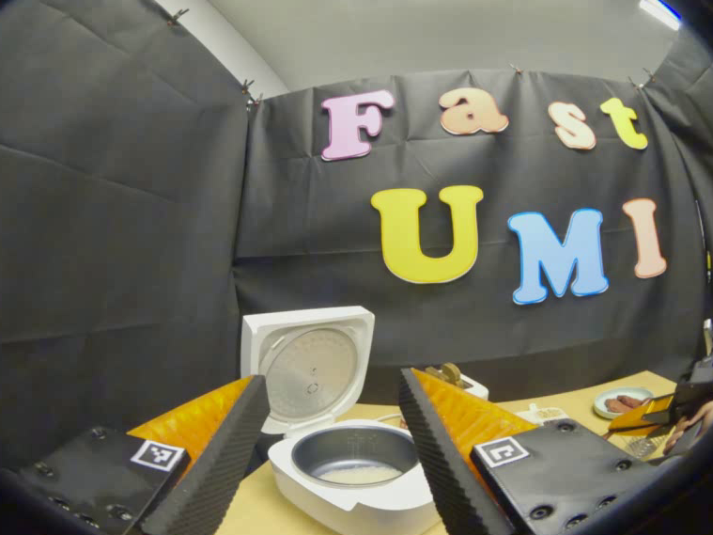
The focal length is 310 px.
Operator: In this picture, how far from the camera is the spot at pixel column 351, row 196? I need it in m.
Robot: Roughly 0.991 meters.
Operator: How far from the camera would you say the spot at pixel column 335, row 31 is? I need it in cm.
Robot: Somewhere near 178.9 centimeters.
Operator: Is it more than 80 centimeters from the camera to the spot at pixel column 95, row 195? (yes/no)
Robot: No.
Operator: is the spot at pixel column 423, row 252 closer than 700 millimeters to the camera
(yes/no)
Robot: No.
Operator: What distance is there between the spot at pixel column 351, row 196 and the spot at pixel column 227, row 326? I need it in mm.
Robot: 707 millimeters
